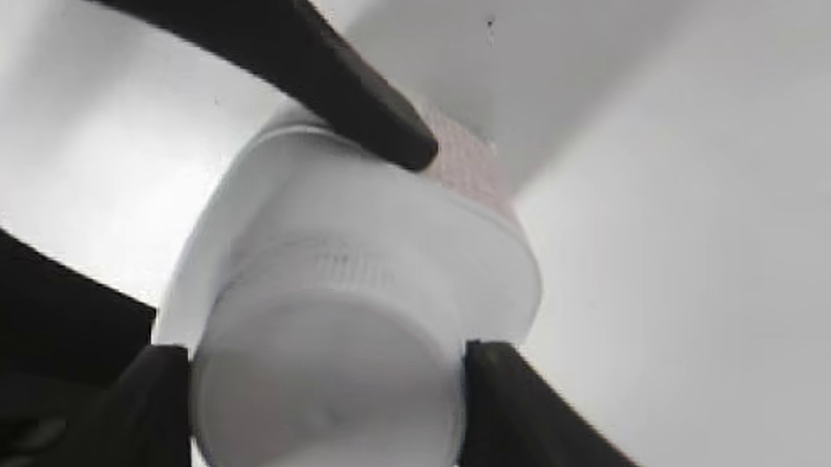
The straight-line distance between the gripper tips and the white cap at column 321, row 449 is 0.3 inches.
